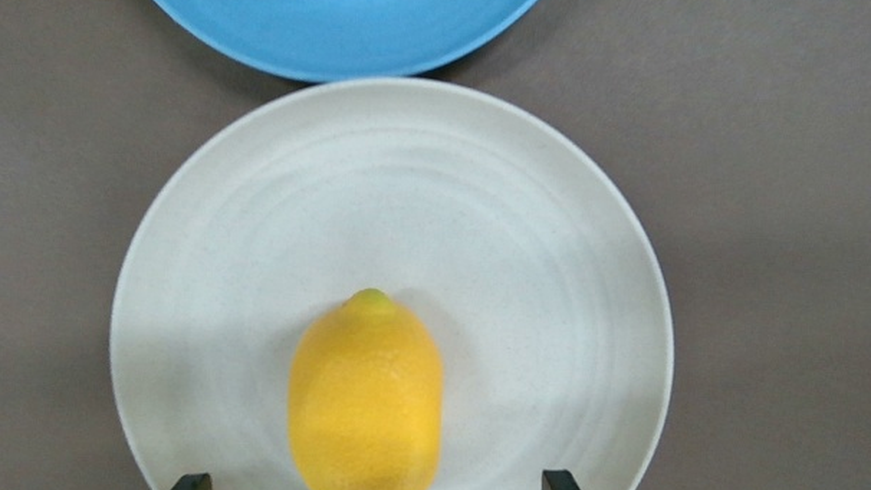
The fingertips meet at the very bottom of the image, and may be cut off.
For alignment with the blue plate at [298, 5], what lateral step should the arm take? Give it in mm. Left: 35 millimetres.
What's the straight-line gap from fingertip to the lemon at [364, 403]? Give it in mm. Roughly 31 millimetres.
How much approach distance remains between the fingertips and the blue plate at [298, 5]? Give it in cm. Roughly 7.7 centimetres.
